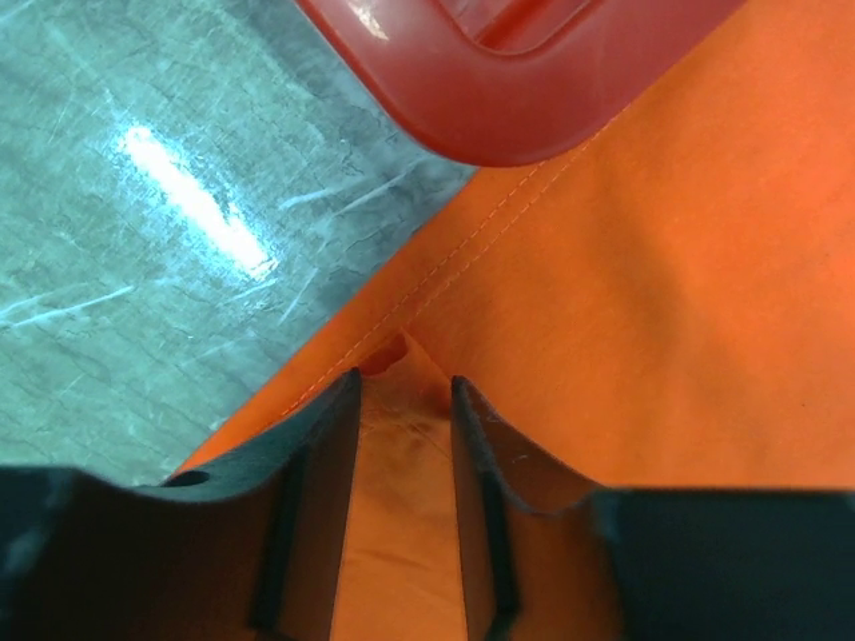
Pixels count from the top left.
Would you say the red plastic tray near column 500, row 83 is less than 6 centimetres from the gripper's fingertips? Nope.
